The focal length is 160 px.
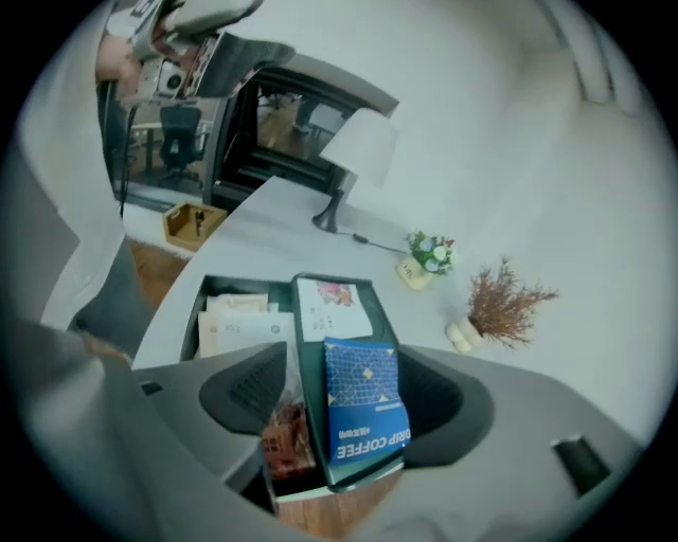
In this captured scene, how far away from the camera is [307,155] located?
148.1 centimetres

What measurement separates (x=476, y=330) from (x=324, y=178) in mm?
1658

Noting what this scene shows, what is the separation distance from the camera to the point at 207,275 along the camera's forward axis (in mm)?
172

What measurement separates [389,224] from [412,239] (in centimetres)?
46.3

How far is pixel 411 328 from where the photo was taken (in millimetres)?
348

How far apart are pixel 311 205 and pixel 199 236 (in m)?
0.924

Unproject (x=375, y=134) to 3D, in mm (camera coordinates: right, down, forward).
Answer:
(88, -335, 328)

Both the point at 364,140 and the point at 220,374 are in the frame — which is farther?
the point at 364,140

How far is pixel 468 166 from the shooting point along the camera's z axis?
74.0 centimetres

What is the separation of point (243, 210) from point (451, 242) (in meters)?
0.630

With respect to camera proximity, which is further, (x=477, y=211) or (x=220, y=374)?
(x=477, y=211)

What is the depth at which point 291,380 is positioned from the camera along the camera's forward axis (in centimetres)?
15.2

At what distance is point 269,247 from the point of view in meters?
0.341

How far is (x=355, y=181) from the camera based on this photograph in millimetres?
808

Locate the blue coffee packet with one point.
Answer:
(364, 407)

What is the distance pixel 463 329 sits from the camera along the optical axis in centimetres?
34.2

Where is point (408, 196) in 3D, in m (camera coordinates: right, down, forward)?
(0.411, -0.435, 0.879)

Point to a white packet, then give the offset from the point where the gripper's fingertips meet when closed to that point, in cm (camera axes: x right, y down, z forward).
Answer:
(334, 306), offset (-0.1, -0.3, 9.4)

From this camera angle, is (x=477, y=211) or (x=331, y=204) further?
(x=477, y=211)
